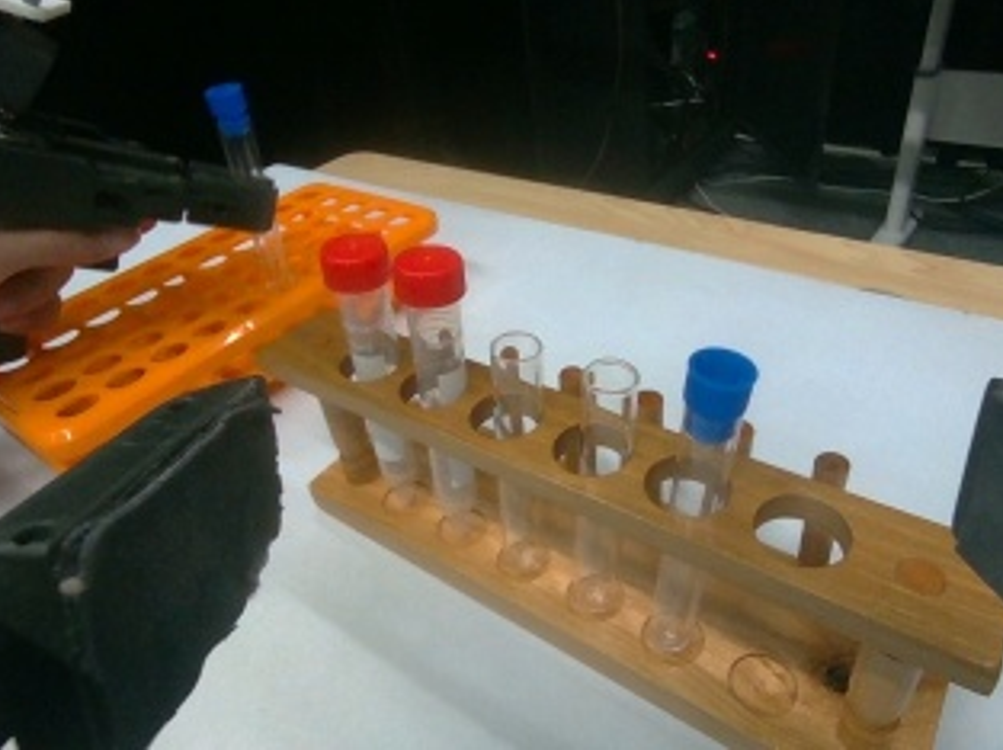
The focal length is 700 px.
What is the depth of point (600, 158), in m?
1.64
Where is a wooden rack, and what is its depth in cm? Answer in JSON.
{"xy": [831, 700], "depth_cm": 20.3}
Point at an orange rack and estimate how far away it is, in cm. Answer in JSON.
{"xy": [161, 334], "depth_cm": 34.7}
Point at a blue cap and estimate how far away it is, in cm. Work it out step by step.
Pixel: (722, 373)
Opposite edges: (709, 439), (727, 351)
Size in the image = √((727 - 709)² + (439 - 351)²) = 90 px
True size ≈ 2.1 cm
Depth = focal length × true size / size in the image = 700 × 2.1 / 90 = 16.3 cm
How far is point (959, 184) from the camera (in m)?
1.83
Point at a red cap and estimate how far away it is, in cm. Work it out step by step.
Pixel: (427, 264)
Opposite edges: (395, 275), (463, 275)
Size in the image = 463 - 395 = 68 px
True size ≈ 1.9 cm
Depth = focal length × true size / size in the image = 700 × 1.9 / 68 = 19.6 cm
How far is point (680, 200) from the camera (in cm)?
195.0
